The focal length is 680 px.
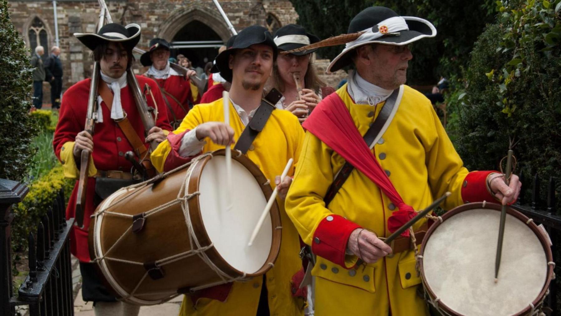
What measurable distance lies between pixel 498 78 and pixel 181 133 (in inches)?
76.2

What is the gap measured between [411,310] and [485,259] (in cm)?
41

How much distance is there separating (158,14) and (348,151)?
25.8 meters

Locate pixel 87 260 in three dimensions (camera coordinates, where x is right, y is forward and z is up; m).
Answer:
(-1.20, 4.21, -0.64)

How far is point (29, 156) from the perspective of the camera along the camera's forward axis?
3609 millimetres

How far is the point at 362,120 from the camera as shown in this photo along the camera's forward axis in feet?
9.13

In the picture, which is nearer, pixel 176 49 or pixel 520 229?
pixel 520 229

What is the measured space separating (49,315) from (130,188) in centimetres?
69

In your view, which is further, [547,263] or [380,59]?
[380,59]

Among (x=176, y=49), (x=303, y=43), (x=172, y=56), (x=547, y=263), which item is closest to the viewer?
(x=547, y=263)

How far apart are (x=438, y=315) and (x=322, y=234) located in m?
0.59

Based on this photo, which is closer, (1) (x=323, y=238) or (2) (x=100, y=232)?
(1) (x=323, y=238)

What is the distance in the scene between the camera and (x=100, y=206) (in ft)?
10.8

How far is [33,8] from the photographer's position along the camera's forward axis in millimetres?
29438

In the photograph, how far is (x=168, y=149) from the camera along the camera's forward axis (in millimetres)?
3215

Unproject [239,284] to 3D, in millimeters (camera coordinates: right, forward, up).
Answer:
(-189, 3137, -584)

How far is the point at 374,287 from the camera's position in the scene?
2.67m

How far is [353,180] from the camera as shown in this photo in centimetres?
273

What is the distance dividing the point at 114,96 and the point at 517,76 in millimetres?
2546

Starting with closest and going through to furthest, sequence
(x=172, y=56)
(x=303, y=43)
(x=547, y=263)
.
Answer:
(x=547, y=263)
(x=303, y=43)
(x=172, y=56)

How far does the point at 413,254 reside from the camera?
8.88 ft

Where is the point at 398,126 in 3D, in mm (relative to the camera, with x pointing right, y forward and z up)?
(480, 2752, 127)

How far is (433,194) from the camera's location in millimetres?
2949
